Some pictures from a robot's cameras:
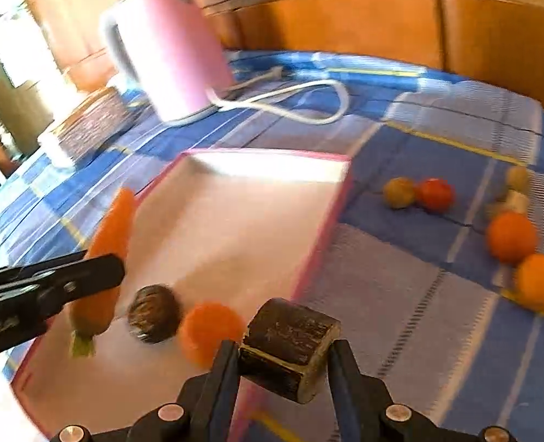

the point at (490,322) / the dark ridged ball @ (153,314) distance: 224 millimetres
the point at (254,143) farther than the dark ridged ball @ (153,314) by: 186 millimetres
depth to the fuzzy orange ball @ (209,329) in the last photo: 183 millimetres
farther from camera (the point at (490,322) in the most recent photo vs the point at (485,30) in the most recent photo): the point at (485,30) in the most recent photo
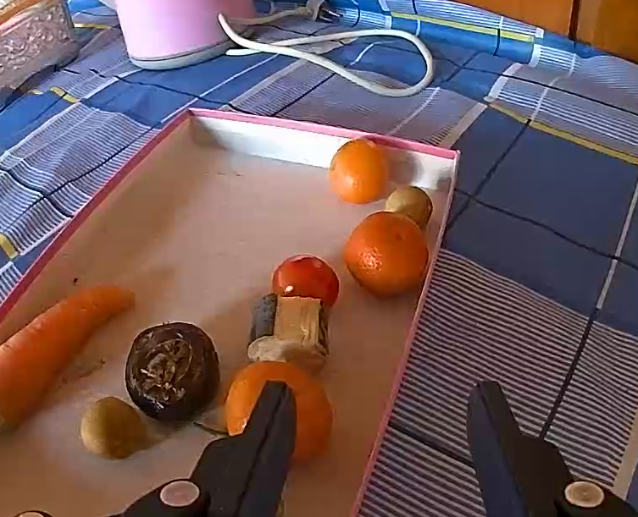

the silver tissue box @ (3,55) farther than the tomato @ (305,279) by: 242 millimetres
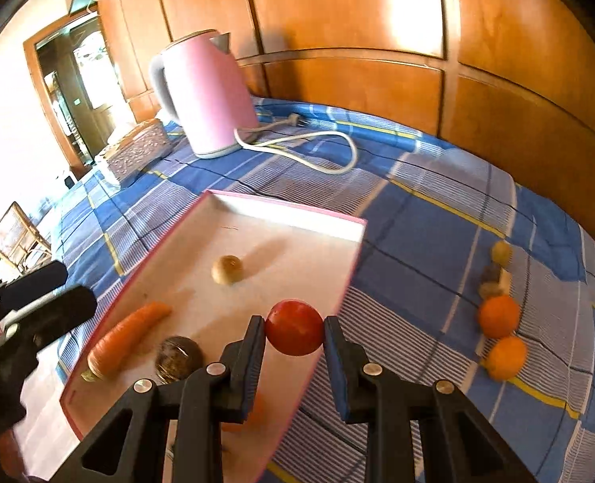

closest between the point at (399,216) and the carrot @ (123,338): the carrot @ (123,338)
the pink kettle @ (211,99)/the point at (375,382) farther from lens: the pink kettle @ (211,99)
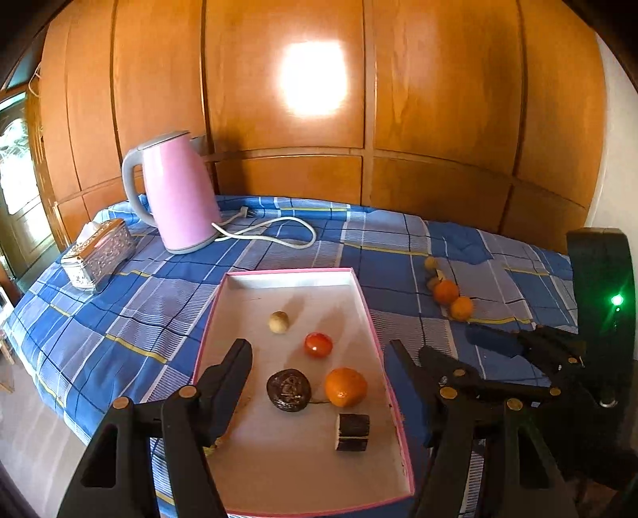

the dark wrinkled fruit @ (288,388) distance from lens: 209 millimetres
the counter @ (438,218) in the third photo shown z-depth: 248 millimetres
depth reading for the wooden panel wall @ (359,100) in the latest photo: 411 millimetres
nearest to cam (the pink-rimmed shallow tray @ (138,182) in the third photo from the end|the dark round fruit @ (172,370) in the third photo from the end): the dark round fruit
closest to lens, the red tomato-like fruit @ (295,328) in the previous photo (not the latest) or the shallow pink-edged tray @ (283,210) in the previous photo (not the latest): the red tomato-like fruit
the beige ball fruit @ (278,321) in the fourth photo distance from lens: 280 millimetres
